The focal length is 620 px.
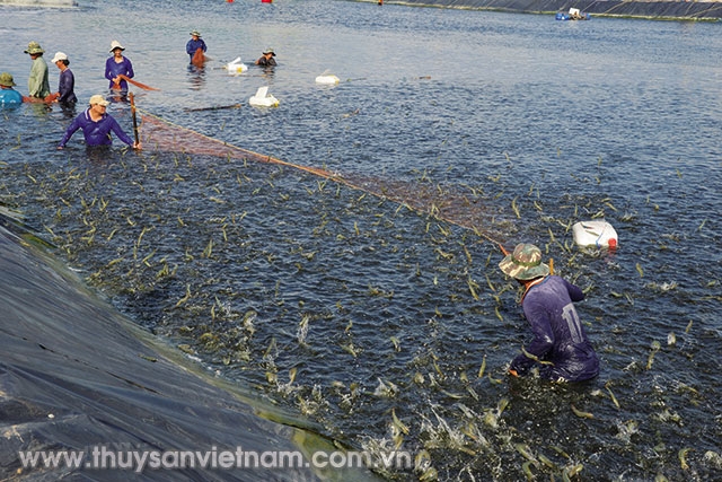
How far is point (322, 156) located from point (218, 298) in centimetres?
979

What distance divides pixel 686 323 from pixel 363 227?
23.4 ft

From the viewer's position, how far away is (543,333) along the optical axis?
8.57 meters

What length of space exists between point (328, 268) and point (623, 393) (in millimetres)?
6108

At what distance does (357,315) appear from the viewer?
11.3 meters

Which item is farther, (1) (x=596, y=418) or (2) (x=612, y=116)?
(2) (x=612, y=116)

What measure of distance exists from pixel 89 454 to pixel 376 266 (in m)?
8.59

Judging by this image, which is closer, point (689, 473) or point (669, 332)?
point (689, 473)

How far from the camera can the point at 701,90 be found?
3403 cm

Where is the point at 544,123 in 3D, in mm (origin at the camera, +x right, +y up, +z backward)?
(7617, 4875, -25891)

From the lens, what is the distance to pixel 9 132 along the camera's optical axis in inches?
818

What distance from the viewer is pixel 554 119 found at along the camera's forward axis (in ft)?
87.7

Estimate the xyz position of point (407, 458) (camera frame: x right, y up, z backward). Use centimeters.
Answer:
(60, -280, -801)

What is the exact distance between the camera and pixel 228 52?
42156mm

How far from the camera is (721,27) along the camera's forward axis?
70875mm

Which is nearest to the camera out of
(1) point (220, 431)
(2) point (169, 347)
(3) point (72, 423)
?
(3) point (72, 423)

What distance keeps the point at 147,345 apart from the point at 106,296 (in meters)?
2.66

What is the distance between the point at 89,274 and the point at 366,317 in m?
5.50

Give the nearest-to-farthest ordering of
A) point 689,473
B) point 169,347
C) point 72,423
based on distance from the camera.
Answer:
point 72,423
point 689,473
point 169,347

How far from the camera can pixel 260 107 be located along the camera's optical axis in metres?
26.6

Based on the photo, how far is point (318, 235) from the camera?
47.4 ft

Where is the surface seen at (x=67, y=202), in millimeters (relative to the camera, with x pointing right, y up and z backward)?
(-7229, 944, -15328)

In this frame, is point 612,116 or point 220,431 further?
point 612,116
